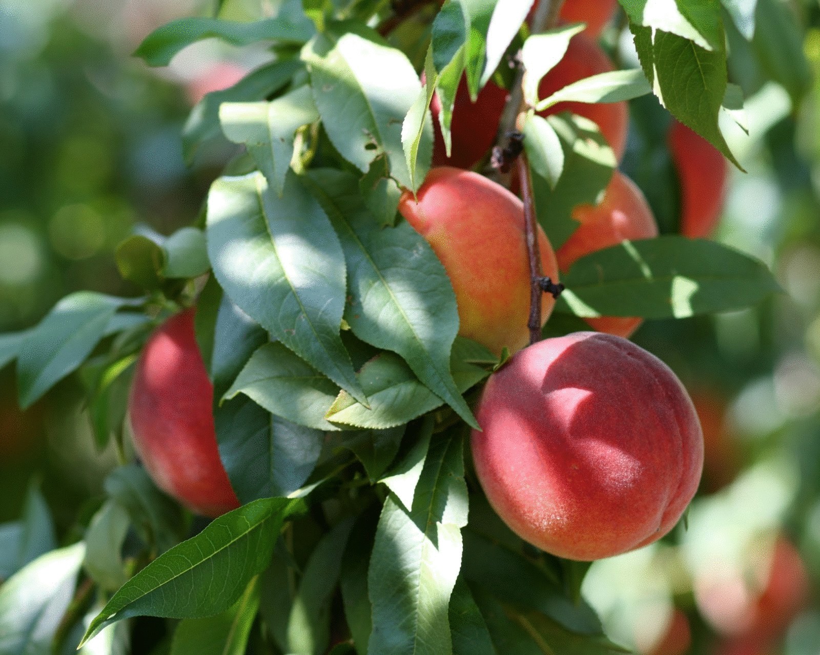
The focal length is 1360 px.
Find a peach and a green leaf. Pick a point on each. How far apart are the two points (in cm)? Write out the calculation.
Peach: pixel (588, 445), depth ~ 41.4 cm
Green leaf: pixel (393, 287), depth ~ 44.2 cm
Gap across the image ~ 7.7 cm
Depth gap = 44.2 - 41.4 = 2.8 cm
Total distance = sqrt(gap across the image**2 + depth gap**2) = sqrt(7.7**2 + 2.8**2) = 8.2 cm
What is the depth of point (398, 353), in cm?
43.1
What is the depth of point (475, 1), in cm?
39.8
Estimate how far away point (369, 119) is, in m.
0.467
